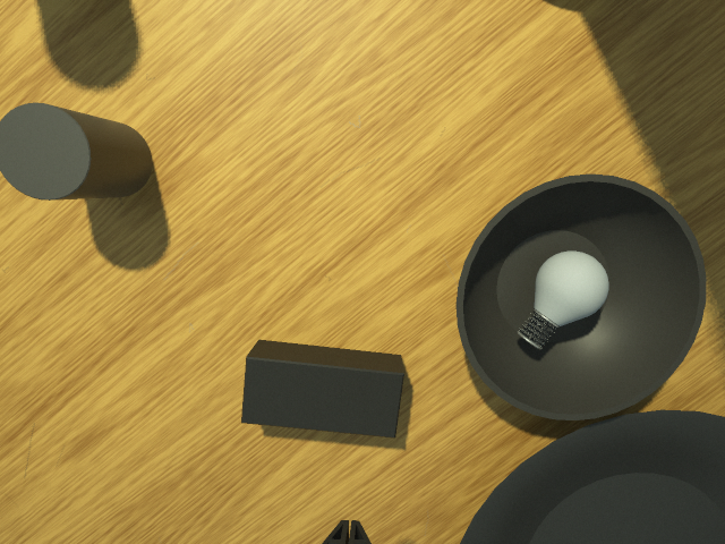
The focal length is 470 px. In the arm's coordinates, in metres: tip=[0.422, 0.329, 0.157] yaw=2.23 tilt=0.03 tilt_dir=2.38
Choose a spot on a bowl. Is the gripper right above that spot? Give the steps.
Bowl: pixel (599, 343)
Where the gripper would land: (356, 428)
Offset right in the image ≈ 0.119 m
Offset up in the image ≈ 0.036 m
Image right, in the arm's axes = (cos(yaw), sin(yaw)) = (cos(2.23), sin(2.23)) = (-0.612, 0.790)
Image up, in the arm's axes = (-sin(yaw), cos(yaw)) = (-0.790, -0.612)
Move = offset right · image right + offset up · image up = 0.119 · (-0.612, 0.790) + 0.036 · (-0.790, -0.612) = (-0.101, 0.072) m
Goal = tip + move = (0.422, 0.329) + (-0.101, 0.072) = (0.321, 0.401) m
Length of the move = √((-0.101)² + 0.072²) = 0.124 m
Lined up (within 0.02 m)? 0.124 ≥ 0.02, so no
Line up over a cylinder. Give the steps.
Cylinder: pixel (69, 154)
Where the gripper would land: (356, 428)
Offset right in the image ≈ -0.103 m
Offset up in the image ≈ 0.120 m
Image right, in the arm's axes = (cos(yaw), sin(yaw)) = (cos(2.23), sin(2.23)) = (-0.612, 0.790)
Image up, in the arm's axes = (-sin(yaw), cos(yaw)) = (-0.790, -0.612)
Move = offset right · image right + offset up · image up = -0.103 · (-0.612, 0.790) + 0.120 · (-0.790, -0.612) = (-0.032, -0.155) m
Goal = tip + move = (0.422, 0.329) + (-0.032, -0.155) = (0.390, 0.174) m
Length of the move = √((-0.032)² + (-0.155)²) = 0.158 m
Lined up to begin with (within 0.02 m)? 0.158 ≥ 0.02, so no
